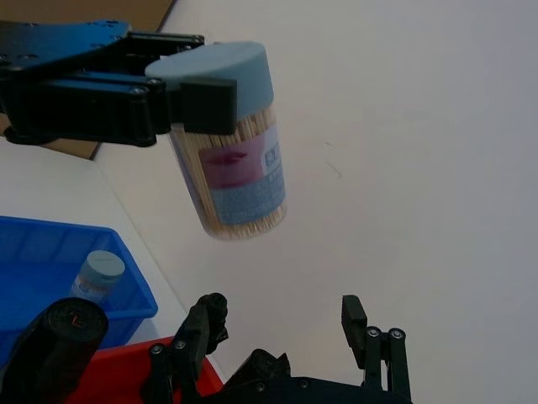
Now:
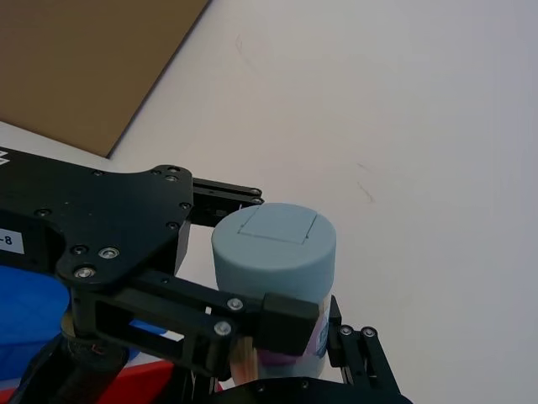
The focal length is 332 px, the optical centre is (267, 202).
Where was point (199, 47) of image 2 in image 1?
hidden
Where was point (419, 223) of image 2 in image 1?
[384, 192]
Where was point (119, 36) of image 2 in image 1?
hidden
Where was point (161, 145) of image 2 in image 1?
hidden
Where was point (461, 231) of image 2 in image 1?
[421, 196]
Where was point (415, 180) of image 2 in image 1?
[378, 152]
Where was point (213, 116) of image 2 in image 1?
hidden
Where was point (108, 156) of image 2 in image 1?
[91, 158]
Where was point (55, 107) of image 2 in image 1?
hidden
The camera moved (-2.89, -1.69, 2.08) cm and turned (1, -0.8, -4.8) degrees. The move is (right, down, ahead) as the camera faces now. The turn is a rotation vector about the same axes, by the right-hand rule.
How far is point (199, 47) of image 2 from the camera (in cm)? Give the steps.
Match in image 1: hidden, so can't triangulate
Depth by eye ≈ 73.3 cm
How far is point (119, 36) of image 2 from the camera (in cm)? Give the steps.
Match in image 1: hidden, so can't triangulate
Depth by eye ≈ 67.8 cm
